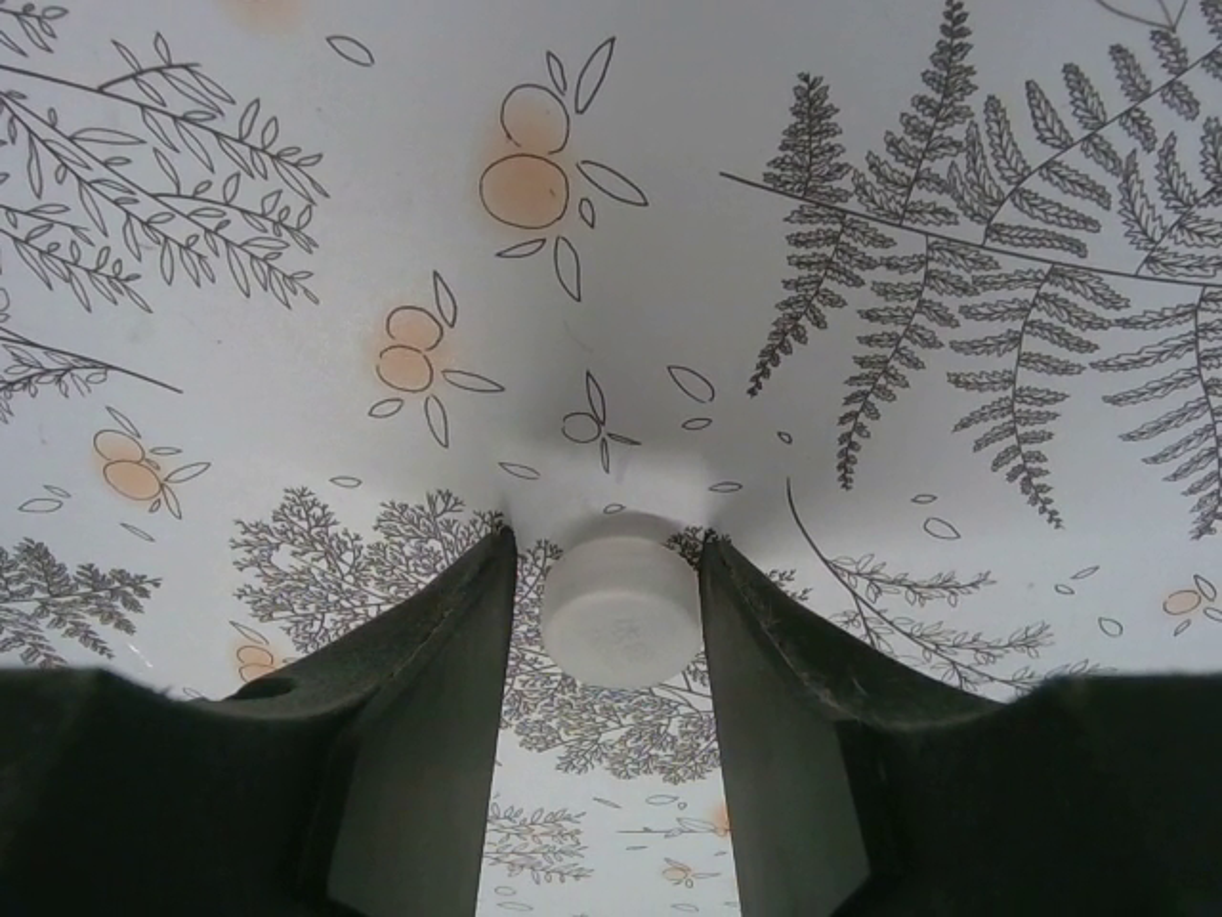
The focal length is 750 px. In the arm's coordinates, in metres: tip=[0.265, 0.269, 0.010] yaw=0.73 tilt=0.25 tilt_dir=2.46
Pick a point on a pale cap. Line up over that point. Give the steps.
Pale cap: at (615, 619)
Going straight down, the gripper lands at: (605, 552)
Gap right in the image ≈ 0.003 m
Gap up in the image ≈ -0.008 m
Image right, in the arm's axes = (cos(yaw), sin(yaw)) = (cos(0.73), sin(0.73)) = (0.745, 0.667)
Image up, in the arm's axes = (-sin(yaw), cos(yaw)) = (-0.667, 0.745)
Move = gap right × image right + gap up × image up = 0.003 × (0.745, 0.667) + (-0.008) × (-0.667, 0.745) = (0.008, -0.004) m
Target = tip + move = (0.265, 0.269) + (0.008, -0.004) = (0.273, 0.265) m
Length of the move = √(0.008² + (-0.004)²) = 0.009 m
Lined up to begin with (within 0.02 m)? 0.009 < 0.02, so yes
